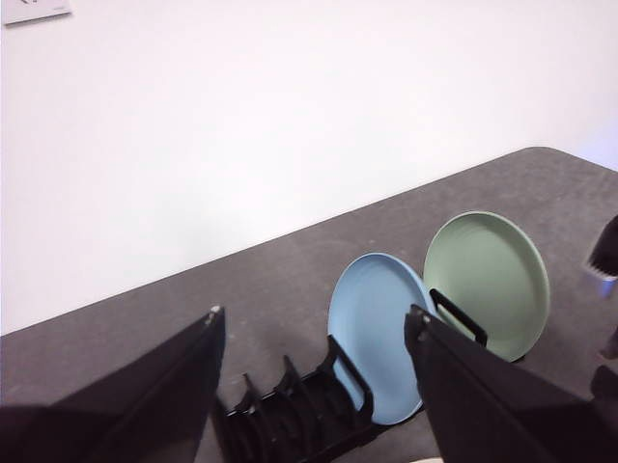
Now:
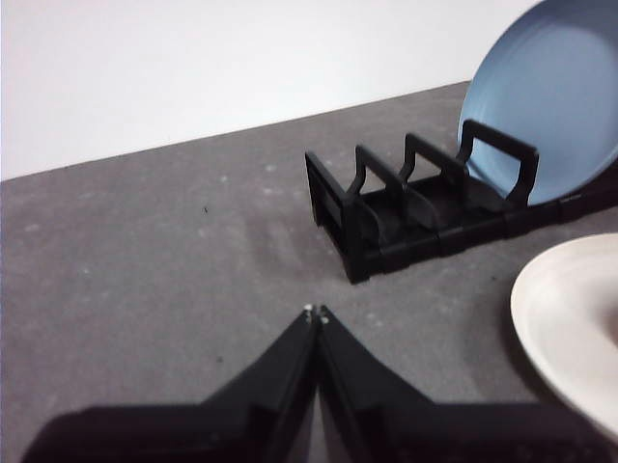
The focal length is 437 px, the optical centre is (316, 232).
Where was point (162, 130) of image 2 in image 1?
[80, 295]
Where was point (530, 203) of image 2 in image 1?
[373, 421]
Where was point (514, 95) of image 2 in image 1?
[364, 313]
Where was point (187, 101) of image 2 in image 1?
[102, 269]
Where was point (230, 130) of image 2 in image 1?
[145, 283]
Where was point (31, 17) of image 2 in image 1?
out of view
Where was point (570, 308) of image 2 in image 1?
out of view
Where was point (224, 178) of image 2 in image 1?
hidden
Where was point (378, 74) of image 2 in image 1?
[276, 218]
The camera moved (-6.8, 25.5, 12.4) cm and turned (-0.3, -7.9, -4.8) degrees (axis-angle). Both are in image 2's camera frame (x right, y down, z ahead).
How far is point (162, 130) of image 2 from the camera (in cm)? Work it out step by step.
Match in image 1: (80, 295)
Lens distortion: small
With the camera's turn undone = (80, 295) rotated by (0.3, 7.9, 4.8) degrees = (149, 273)
Disparity in y = 273 - 130 = 143 px
Pixels from centre = 273 - 232 = 41 px
Depth = (focal length * move down - pixels from centre * move ahead) / disparity = (437 * 25.5 - 41 * 12.4) / 143 = (11143.5 - 508.4) / 143 = 10635.1 / 143 = 74.4 cm
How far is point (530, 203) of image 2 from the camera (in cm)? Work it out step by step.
Match in image 1: (373, 421)
Lens distortion: small
With the camera's turn undone = (373, 421) rotated by (0.3, 7.9, 4.8) degrees = (419, 430)
Disparity in y = 430 - 203 = 227 px
Pixels from centre = 430 - 232 = 198 px
Depth = (focal length * move down - pixels from centre * move ahead) / disparity = (437 * 25.5 - 198 * 12.4) / 227 = (11143.5 - 2455.2) / 227 = 8688.3 / 227 = 38.3 cm
